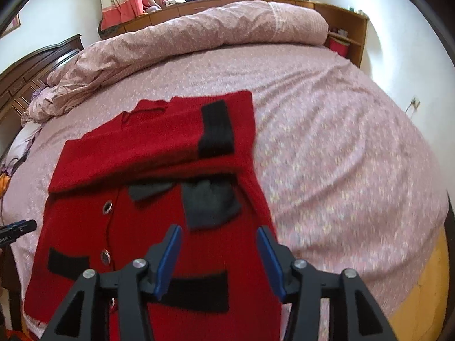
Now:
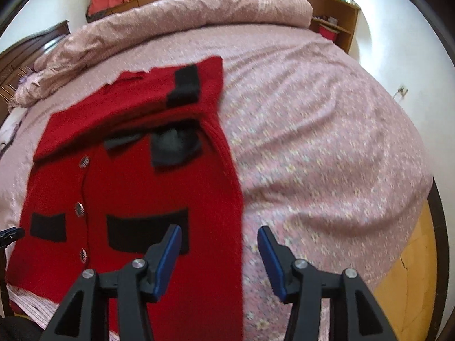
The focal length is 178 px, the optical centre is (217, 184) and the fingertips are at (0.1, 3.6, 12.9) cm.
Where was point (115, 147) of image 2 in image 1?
[141, 198]
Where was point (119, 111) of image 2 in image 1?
[143, 157]
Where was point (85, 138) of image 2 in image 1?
[106, 181]
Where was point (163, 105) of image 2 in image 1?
[193, 155]
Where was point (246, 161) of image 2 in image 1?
[285, 221]
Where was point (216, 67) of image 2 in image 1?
[247, 106]
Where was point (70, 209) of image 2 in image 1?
[95, 255]
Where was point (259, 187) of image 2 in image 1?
[297, 250]
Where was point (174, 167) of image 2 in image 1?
[211, 229]
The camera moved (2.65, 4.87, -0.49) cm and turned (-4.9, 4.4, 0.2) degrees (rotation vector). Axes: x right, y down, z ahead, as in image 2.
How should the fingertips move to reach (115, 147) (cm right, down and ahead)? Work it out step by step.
Match in image 1: (141, 198)
Lens distortion: too large to triangulate
Estimated depth ≈ 21.0 cm
Right of the camera ≈ -14.1 cm
Down from the camera ≈ -5.1 cm
Offset = (right, down, depth) − fingertips = (-14.1, -5.1, 21.0) − (0.1, 3.6, 12.9) = (-14.2, -8.7, 8.1) cm
Is that point where the fingertips would close? no
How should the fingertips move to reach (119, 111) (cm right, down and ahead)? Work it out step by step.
Match in image 1: (143, 157)
Lens distortion: too large to triangulate
Estimated depth ≈ 20.3 cm
Right of the camera ≈ -13.5 cm
Down from the camera ≈ -10.1 cm
Offset = (right, down, depth) − fingertips = (-13.5, -10.1, 20.3) − (0.1, 3.6, 12.9) = (-13.6, -13.7, 7.4) cm
Is that point where the fingertips would close? no
